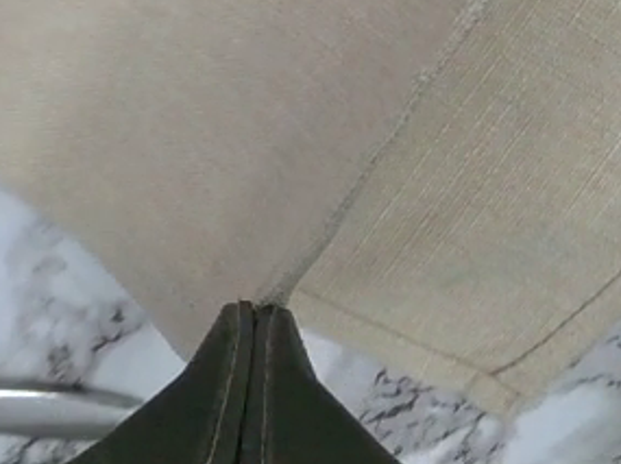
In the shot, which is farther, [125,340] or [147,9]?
[125,340]

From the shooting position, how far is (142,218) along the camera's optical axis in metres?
0.200

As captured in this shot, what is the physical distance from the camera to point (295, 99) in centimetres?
18.5

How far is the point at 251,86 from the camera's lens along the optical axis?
0.607ft

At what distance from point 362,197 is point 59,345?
3.44 inches

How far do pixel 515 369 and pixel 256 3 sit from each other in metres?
0.111

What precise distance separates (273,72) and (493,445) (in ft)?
0.379

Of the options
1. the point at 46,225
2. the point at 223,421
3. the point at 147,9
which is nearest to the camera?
the point at 223,421

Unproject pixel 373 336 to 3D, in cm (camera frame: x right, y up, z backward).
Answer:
(1.6, -2.6, -21.4)

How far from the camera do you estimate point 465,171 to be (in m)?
0.193

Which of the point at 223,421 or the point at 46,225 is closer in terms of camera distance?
the point at 223,421

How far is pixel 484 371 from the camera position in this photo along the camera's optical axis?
0.217 meters

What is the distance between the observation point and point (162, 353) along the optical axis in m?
0.218

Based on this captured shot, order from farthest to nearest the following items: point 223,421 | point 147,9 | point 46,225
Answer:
point 46,225
point 147,9
point 223,421

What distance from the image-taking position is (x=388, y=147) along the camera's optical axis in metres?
0.190

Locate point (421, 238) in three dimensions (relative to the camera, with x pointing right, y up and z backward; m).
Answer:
(0.026, -0.001, -0.201)

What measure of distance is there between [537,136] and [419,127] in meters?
0.026

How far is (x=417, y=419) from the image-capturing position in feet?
0.736

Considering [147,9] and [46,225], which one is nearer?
[147,9]

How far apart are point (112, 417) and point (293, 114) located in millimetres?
96

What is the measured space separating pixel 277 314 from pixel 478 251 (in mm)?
78

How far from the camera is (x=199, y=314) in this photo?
0.206m

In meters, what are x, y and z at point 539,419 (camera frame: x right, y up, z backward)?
(0.059, -0.049, -0.223)
